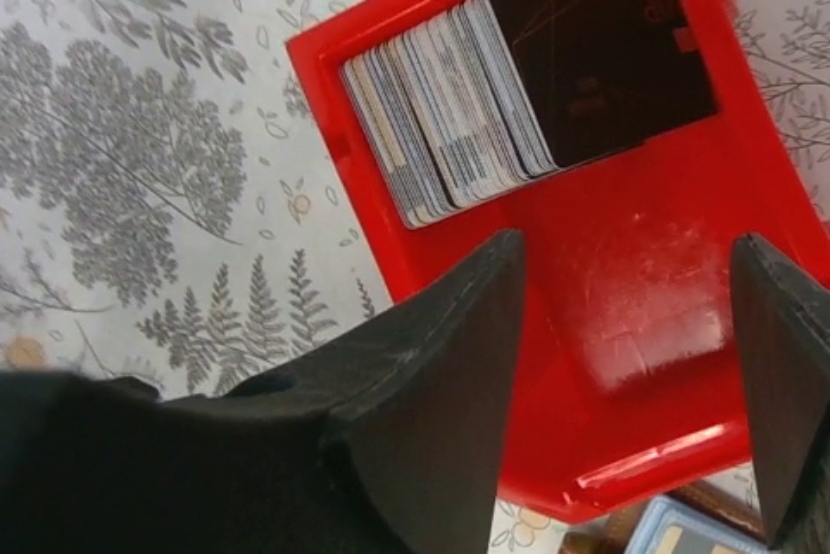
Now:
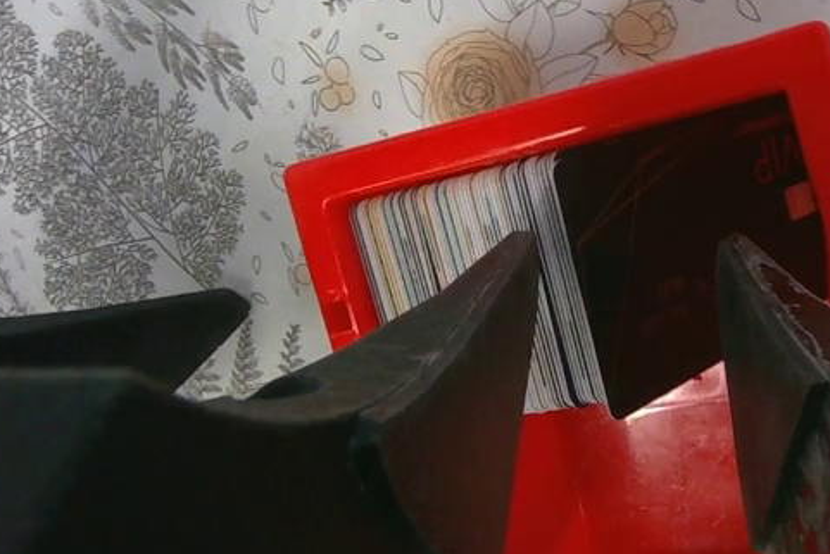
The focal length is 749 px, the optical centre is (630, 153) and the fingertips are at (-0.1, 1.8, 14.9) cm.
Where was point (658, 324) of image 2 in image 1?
[582, 107]
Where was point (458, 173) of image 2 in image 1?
[416, 21]
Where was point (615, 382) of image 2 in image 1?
[555, 147]
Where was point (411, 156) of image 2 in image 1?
[380, 12]
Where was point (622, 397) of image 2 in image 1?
[563, 155]
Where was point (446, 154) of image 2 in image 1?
[404, 3]
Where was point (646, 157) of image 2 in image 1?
out of view
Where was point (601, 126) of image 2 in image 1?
out of view
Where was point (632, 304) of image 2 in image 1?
[557, 90]
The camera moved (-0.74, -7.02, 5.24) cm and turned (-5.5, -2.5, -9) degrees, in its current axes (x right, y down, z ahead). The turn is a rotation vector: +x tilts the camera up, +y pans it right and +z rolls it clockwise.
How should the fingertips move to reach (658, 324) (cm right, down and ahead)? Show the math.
Match in image 1: (582, 107)
Lens distortion: small
Corrected for the turn = (582, 107) rotated by (5.5, 2.5, 9) degrees = (628, 30)
Shift in y = 30 - 324 = -294 px
Pixels from centre = 30 - 153 = -123 px
Depth = (focal length · move down - pixels from centre · move ahead) / shift = (749 · (-7.02) - (-123) · 5.24) / (-294) = (-5257.98 - (-644.52)) / (-294) = -4613.46 / (-294) = 15.7 cm
Right of the camera = (x - centre x) · depth / focal length = (658 - 630) · 15.7 / 749 = 0.6 cm
Down from the camera = (y - centre y) · depth / focal length = (324 - 153) · 15.7 / 749 = 3.6 cm
Offset = (right, down, depth) - fingertips = (0.6, 3.6, 15.7) - (-0.1, 1.8, 14.9) = (0.7, 1.8, 0.8) cm
Between the fingers? maybe
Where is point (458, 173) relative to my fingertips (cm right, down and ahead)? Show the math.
Match in image 1: (416, 21)
Lens distortion: small
Corrected for the turn = (416, 21) rotated by (5.5, 2.5, 9) degrees = (475, -83)
Shift in y = -83 - 173 = -256 px
Pixels from centre = -83 - 153 = -236 px
Depth = (focal length · move down - pixels from centre · move ahead) / shift = (749 · (-7.02) - (-236) · 5.24) / (-256) = (-5257.98 - (-1236.64)) / (-256) = -4021.34 / (-256) = 15.7 cm
Right of the camera = (x - centre x) · depth / focal length = (458 - 630) · 15.7 / 749 = -3.6 cm
Down from the camera = (y - centre y) · depth / focal length = (173 - 153) · 15.7 / 749 = 0.4 cm
Offset = (right, down, depth) - fingertips = (-3.6, 0.4, 15.7) - (-0.1, 1.8, 14.9) = (-3.5, -1.4, 0.8) cm
Between the fingers? no
